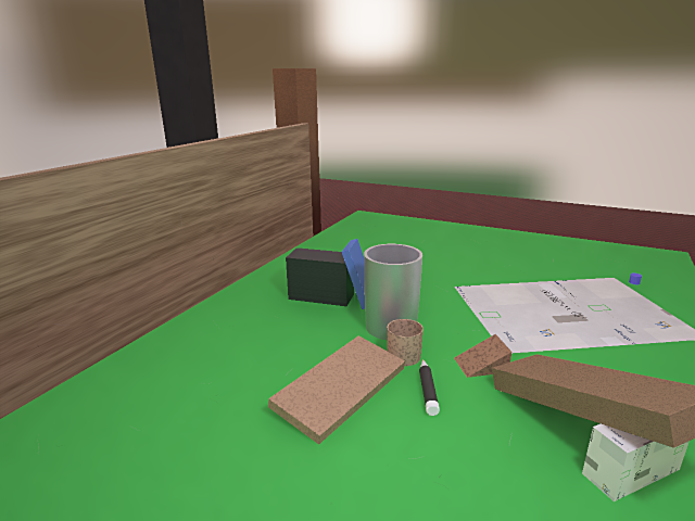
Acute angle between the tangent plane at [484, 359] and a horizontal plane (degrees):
28
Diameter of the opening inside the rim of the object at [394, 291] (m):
0.073
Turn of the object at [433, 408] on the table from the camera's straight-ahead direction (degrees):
2
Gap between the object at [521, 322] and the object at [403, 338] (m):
0.112
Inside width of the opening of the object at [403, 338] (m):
0.043
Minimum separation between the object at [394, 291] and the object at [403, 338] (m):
0.015
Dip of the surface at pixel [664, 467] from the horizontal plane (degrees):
90
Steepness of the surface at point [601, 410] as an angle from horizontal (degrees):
90
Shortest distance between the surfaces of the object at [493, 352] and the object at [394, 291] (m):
0.073
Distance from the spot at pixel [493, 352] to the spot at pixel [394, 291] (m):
0.146
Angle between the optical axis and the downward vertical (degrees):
68
